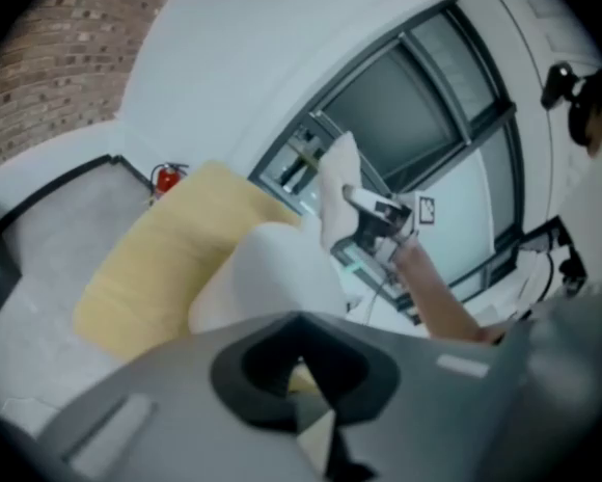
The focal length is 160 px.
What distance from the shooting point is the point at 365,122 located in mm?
968

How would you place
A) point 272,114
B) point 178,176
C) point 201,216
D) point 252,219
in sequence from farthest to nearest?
1. point 178,176
2. point 272,114
3. point 252,219
4. point 201,216

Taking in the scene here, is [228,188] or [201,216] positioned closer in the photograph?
[201,216]

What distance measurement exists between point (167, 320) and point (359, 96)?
148.8 centimetres

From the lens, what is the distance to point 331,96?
710 millimetres

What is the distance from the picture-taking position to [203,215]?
0.361 m

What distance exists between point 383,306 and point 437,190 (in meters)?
1.516

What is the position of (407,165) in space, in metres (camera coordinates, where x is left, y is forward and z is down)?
(-0.910, 1.105, -0.636)

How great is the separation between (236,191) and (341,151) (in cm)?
38.9

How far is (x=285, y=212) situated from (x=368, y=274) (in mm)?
1594

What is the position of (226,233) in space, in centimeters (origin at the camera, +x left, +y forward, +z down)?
(19.3, 38.3, -2.0)

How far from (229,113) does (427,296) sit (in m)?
1.005

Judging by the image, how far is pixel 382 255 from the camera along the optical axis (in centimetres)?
26.7

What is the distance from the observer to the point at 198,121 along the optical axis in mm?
613

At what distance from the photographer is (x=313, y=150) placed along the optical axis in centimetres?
185.5

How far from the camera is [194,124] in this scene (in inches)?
24.50

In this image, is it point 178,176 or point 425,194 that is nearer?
point 425,194

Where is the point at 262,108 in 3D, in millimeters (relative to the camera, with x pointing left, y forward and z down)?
(181, 584, -619)

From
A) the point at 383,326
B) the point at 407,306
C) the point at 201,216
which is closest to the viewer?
the point at 201,216

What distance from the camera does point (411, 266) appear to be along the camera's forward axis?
0.866 feet

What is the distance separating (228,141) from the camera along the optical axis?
2.251ft

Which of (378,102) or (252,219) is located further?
(378,102)

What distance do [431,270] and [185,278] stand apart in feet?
1.548
